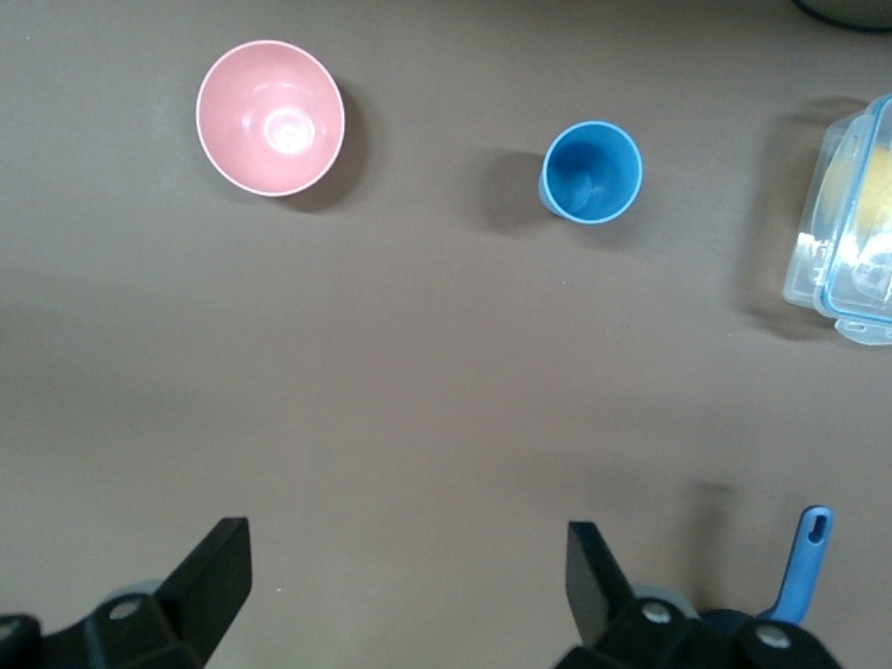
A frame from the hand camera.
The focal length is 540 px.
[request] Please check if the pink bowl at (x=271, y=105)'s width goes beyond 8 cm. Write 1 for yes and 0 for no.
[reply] 1
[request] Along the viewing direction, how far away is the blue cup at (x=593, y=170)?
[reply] 52.6 cm
